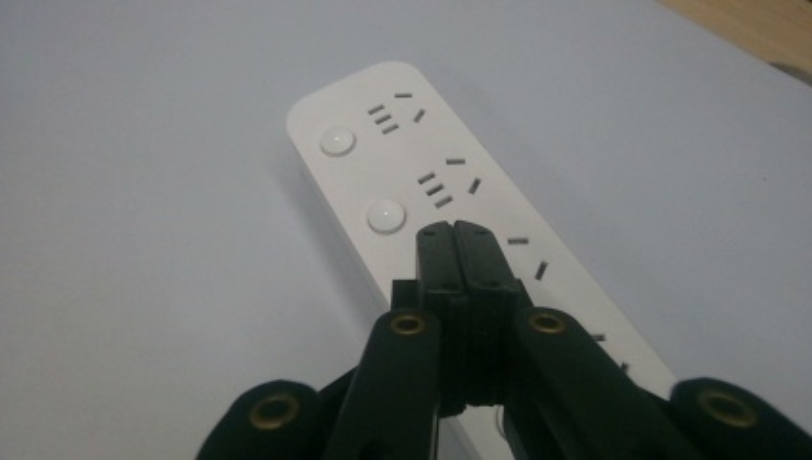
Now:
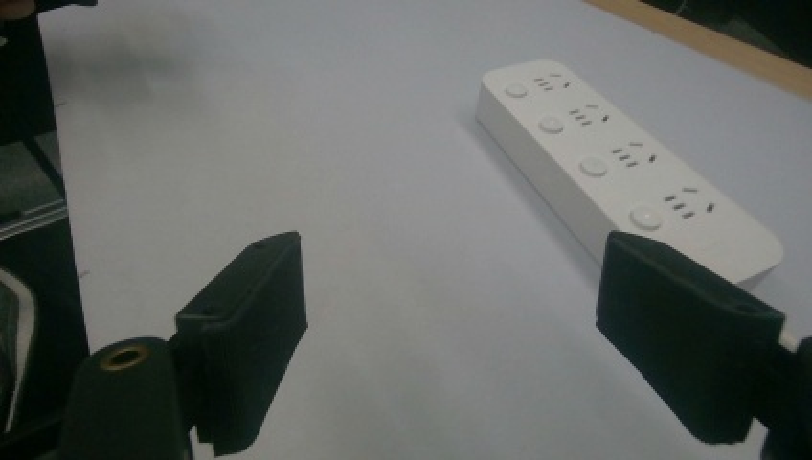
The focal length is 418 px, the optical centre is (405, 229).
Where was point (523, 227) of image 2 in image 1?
hidden
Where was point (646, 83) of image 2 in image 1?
[556, 58]
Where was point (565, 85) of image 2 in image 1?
[418, 116]
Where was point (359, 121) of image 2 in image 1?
[124, 197]
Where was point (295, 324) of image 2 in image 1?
on the gripper
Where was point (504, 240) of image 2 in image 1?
hidden
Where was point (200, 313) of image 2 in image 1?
on the gripper
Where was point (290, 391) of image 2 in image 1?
out of view
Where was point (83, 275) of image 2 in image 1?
out of view
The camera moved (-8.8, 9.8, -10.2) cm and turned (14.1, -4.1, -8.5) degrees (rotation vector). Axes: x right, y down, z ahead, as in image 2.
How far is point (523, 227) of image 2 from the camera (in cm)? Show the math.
In image 1: hidden, so can't triangulate
Depth ~ 24.7 cm
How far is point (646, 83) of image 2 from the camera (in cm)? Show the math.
In image 1: (556, 58)
Lens distortion: small
Without the rotation = (556, 58) rotated by (-14.1, 4.1, 8.5) degrees = (596, 191)
Parallax in y = 191 - 83 = 108 px
Pixels from centre = 191 - 229 = -38 px
Depth = (focal length * move down - pixels from centre * move ahead) / parallax = (418 * 9.8 - (-38) * (-10.2)) / 108 = (4096.4 - 387.6) / 108 = 3708.8 / 108 = 34.3 cm
